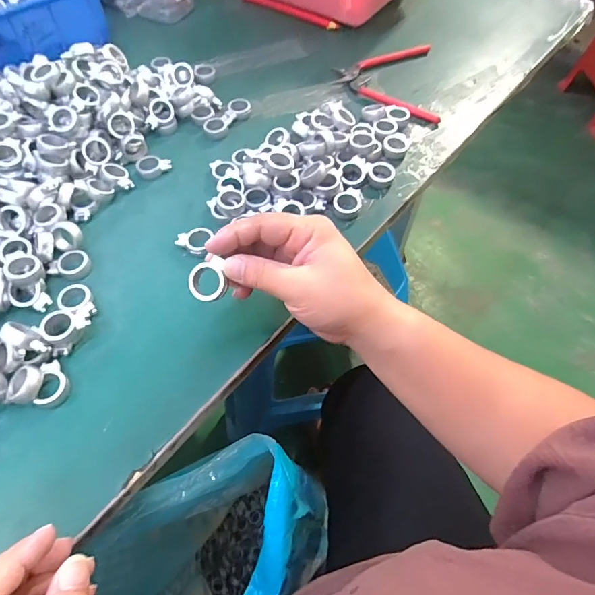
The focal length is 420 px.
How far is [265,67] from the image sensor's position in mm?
530

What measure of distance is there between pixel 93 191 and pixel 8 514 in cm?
26.9

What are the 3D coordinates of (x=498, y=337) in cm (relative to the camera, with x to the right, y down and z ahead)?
(57.4, 11.4, 120.2)

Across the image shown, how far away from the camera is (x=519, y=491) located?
271 mm

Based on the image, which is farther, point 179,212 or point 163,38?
point 163,38

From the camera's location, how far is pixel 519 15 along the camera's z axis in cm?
59.5

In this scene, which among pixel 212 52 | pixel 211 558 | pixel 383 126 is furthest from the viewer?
pixel 211 558

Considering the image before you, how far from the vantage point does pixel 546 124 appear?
1.466m

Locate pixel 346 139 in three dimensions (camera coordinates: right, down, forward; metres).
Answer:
(0.049, -0.157, 0.419)

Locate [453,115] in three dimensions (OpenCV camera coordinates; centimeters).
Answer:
(17.2, -20.0, 46.7)

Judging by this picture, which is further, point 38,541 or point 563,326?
point 563,326

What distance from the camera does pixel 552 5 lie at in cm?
60.5

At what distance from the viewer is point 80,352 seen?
12.33 inches

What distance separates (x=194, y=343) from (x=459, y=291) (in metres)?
1.078

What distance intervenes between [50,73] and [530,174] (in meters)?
1.440

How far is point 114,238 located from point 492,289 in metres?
1.112

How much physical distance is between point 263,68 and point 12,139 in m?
0.299

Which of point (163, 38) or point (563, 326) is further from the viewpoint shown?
point (563, 326)

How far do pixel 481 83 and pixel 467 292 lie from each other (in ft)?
2.688

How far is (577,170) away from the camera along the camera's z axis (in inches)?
55.71

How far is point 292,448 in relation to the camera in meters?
1.035

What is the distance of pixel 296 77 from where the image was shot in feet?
1.694

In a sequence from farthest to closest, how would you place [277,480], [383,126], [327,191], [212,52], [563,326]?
[563,326] > [212,52] > [383,126] > [327,191] > [277,480]
